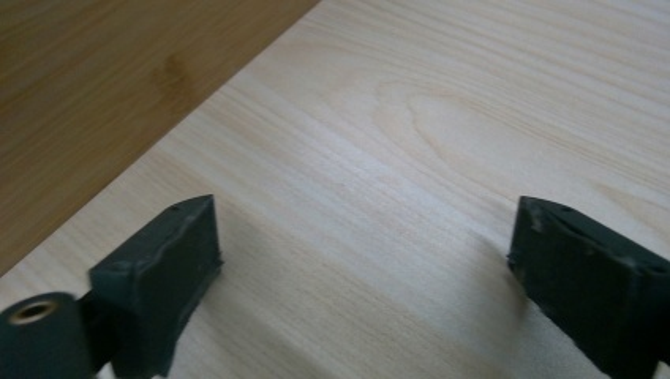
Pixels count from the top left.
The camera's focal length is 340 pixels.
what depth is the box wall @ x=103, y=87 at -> I'd estimate 0.095 metres.
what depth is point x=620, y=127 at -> I'd estimate 0.124 metres.
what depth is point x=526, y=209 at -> I'd estimate 0.079 metres.
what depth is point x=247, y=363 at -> I'd estimate 0.087 metres.
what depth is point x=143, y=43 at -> I'd estimate 0.098 metres.
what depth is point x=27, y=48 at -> I'd estimate 0.076 metres.
